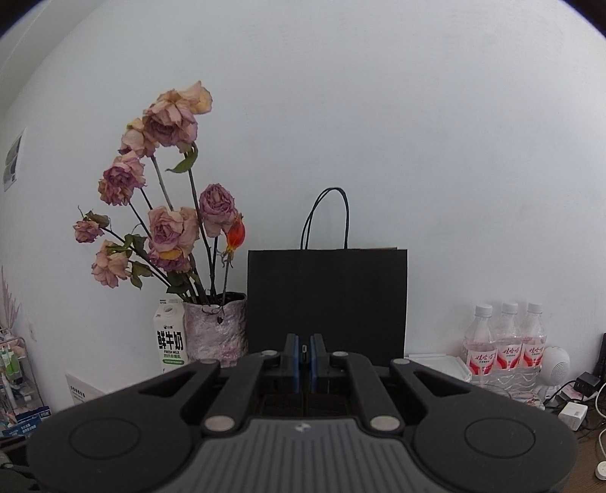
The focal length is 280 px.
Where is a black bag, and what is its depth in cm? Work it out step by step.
Position in the image: (348, 295)
Edge pixels: (247, 272), (407, 277)
Size in the image = sqrt((407 - 247)**2 + (277 - 272)**2) = 160 px
Actual size ~ 23.9 cm
Depth = focal length * actual size / size in the image = 280 * 23.9 / 160 = 41.8 cm
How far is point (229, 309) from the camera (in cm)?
45.3
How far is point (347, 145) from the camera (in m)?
0.476
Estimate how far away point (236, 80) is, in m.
0.513
